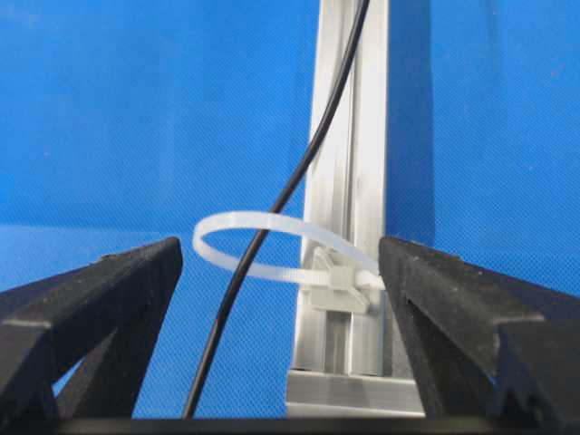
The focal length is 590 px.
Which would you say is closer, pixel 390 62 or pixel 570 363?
pixel 570 363

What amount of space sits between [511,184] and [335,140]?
78 millimetres

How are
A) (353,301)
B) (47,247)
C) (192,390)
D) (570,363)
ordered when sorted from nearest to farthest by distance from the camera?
(570,363), (353,301), (192,390), (47,247)

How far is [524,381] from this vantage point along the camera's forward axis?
0.249ft

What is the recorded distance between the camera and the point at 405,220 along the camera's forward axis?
9.36 inches

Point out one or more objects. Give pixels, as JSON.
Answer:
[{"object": "wire", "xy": [299, 177]}]

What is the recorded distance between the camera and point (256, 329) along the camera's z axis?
0.733ft

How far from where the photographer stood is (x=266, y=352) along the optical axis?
220mm

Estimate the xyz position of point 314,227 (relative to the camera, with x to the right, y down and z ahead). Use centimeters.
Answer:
(0.8, 0.1, 16.1)

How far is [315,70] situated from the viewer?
240mm

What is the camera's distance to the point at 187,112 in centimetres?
26.7

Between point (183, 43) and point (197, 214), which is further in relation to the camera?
point (183, 43)

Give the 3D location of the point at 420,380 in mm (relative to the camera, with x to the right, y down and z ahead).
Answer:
(30, 34, 130)

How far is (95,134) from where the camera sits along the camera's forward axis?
26.4 cm

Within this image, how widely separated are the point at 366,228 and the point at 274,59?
0.110m

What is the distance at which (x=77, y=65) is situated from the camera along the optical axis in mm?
282

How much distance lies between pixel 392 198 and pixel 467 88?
6.6 cm

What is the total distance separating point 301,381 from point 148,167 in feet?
0.395
